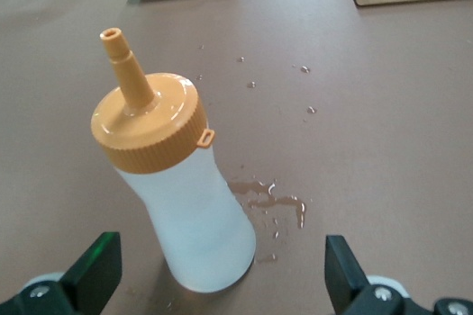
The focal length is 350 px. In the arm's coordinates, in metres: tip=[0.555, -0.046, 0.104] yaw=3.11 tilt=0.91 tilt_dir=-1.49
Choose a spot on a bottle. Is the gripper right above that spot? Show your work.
Bottle: pixel (179, 195)
Spot straight below the gripper: (256, 310)
Gap right in the image ~ -0.024 m
Gap up in the image ~ 0.024 m
Image right, in the arm's axes = (cos(yaw), sin(yaw)) = (cos(3.11), sin(3.11)) = (-1.000, 0.032)
Image up, in the arm's axes = (-sin(yaw), cos(yaw)) = (-0.032, -1.000)
Move = gap right * image right + gap up * image up = -0.024 * (-1.000, 0.032) + 0.024 * (-0.032, -1.000) = (0.023, -0.025) m
New position = tip + move = (0.555, -0.046) + (0.023, -0.025) = (0.578, -0.071) m
Length of the move = sqrt(0.023**2 + (-0.025)**2) = 0.034 m
Lined up (within 0.02 m)? 0.034 >= 0.02, so no
